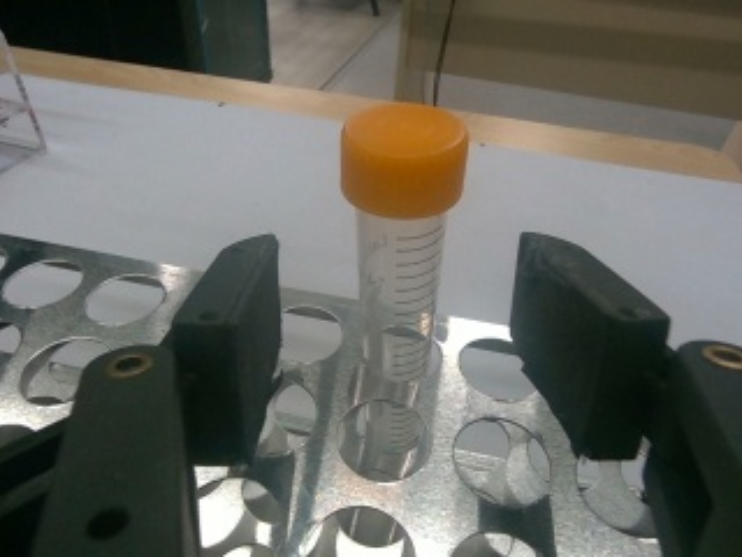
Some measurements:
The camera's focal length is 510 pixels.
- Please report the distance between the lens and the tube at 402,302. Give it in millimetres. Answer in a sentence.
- Along the camera's viewing axis, the tube at 402,302 is 97 millimetres out.
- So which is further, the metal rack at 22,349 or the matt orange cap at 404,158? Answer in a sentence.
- Looking at the metal rack at 22,349 and the matt orange cap at 404,158, the one further back is the metal rack.
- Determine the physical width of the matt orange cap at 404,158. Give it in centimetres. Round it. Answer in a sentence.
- To fit around the matt orange cap at 404,158, the fingers should spread 2 centimetres.
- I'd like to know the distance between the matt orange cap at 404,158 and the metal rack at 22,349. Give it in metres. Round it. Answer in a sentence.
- The matt orange cap at 404,158 and the metal rack at 22,349 are 0.10 metres apart.
